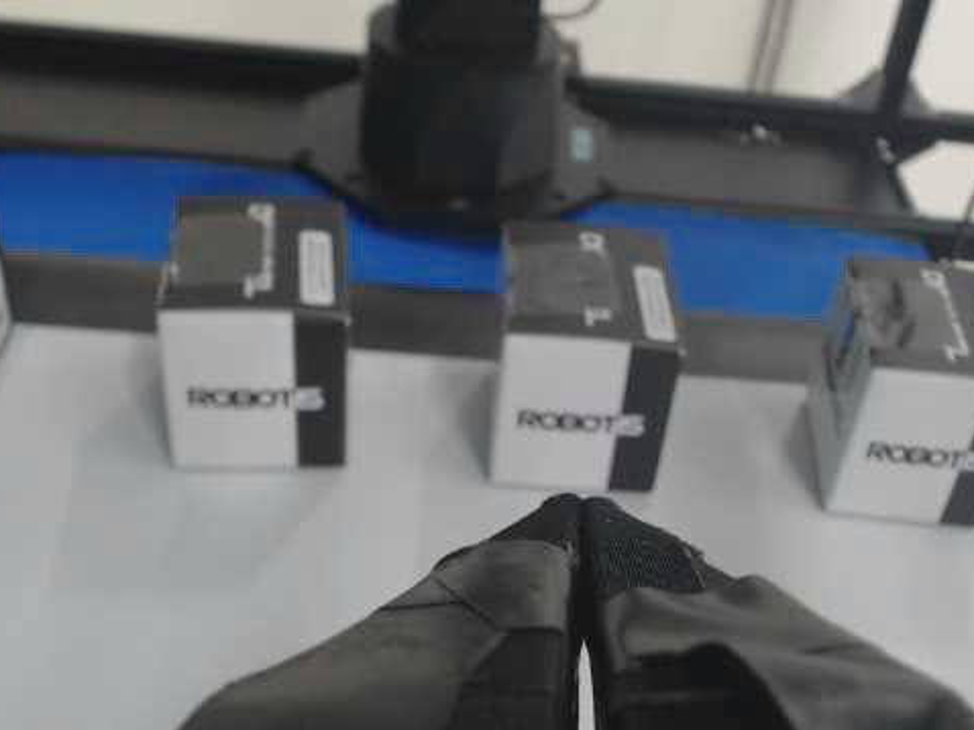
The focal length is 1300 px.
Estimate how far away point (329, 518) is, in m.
0.358
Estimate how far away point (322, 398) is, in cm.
35.6
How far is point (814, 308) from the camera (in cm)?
79.6
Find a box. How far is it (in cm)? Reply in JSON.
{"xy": [255, 280], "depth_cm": 34.4}
